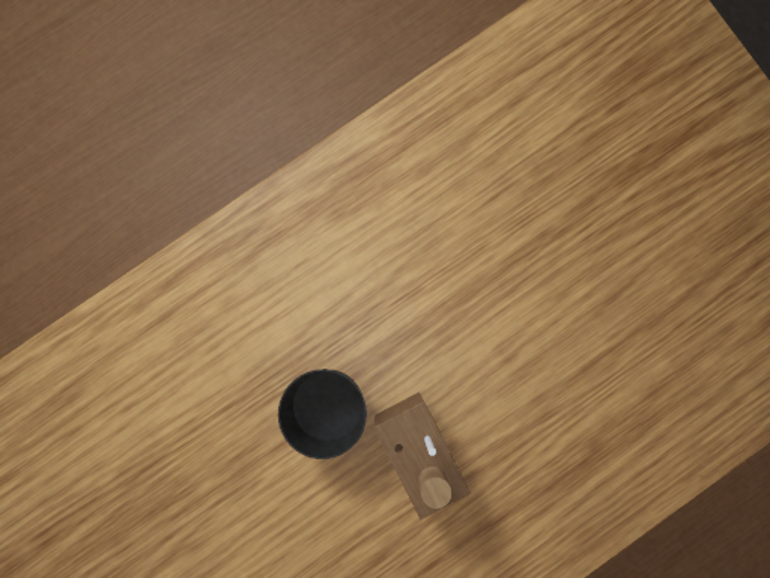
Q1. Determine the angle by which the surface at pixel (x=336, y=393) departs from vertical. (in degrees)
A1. 90

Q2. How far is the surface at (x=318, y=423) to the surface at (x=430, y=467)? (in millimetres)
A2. 123

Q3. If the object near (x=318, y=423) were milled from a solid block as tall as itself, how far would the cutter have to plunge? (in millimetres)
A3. 44

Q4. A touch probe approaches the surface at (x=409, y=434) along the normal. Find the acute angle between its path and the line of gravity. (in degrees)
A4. 0

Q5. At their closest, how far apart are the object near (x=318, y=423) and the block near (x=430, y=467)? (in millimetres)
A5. 8

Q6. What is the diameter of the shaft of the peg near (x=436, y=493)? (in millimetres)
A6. 25

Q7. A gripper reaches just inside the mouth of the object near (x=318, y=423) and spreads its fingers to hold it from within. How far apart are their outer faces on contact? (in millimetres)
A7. 78

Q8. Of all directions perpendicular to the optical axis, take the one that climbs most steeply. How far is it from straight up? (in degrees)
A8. 87

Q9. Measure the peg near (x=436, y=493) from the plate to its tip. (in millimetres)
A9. 31

